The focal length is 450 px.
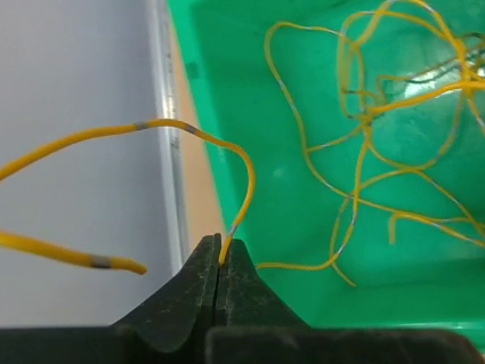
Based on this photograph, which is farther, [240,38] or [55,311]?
[55,311]

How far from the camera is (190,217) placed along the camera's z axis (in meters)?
0.300

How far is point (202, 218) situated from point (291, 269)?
102 millimetres

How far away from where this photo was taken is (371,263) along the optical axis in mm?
232

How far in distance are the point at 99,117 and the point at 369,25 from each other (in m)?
0.177

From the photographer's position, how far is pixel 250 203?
18.8 centimetres

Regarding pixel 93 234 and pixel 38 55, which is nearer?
pixel 38 55

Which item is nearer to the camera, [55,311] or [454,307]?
[454,307]

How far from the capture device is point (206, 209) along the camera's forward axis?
0.292 meters

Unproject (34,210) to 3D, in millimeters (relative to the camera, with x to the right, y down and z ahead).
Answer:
(-121, 17, 259)

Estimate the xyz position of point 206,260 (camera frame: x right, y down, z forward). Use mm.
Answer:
(-9, 21, 117)

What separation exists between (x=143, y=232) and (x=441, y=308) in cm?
20.7

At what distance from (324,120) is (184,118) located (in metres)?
0.100

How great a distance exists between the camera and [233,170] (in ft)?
0.601

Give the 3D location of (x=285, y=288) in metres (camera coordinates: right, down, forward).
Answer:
(0.019, 0.047, 0.198)

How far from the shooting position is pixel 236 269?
0.361 ft

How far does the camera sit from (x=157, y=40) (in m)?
0.305

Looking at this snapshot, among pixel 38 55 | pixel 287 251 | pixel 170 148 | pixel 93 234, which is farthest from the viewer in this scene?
pixel 170 148

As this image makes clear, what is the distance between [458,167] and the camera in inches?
8.06

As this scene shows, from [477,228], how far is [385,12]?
10.7 centimetres

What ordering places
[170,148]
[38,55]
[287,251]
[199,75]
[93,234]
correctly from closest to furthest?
[199,75] < [287,251] < [38,55] < [93,234] < [170,148]

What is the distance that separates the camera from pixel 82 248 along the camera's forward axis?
11.21 inches

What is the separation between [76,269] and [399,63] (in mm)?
222
